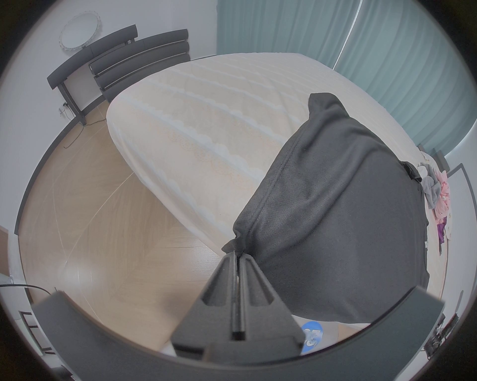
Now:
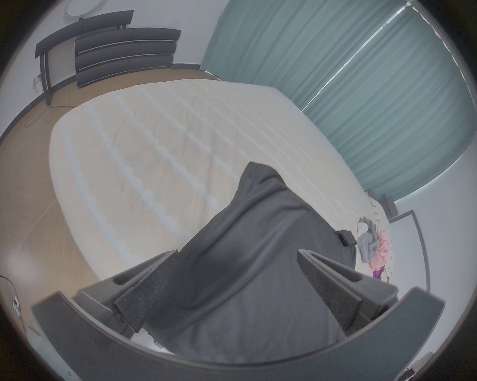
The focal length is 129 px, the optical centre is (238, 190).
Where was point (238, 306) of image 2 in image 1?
[347, 210]
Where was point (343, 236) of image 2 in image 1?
[409, 166]
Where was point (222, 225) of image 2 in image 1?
[311, 130]
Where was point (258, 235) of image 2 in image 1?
[342, 145]
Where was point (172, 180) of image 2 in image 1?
[253, 106]
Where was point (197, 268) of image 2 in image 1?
[303, 164]
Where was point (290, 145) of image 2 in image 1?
[336, 91]
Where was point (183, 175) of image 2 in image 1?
[261, 103]
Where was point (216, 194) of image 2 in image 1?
[294, 115]
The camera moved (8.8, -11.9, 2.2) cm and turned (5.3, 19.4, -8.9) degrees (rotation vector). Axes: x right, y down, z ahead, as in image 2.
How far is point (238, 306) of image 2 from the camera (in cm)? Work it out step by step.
Same point in image 1: (347, 210)
Lens distortion: too large to triangulate
Depth ≈ 15.7 cm
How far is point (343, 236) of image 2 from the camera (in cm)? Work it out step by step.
Same point in image 1: (409, 166)
Lens distortion: too large to triangulate
Depth ≈ 35.5 cm
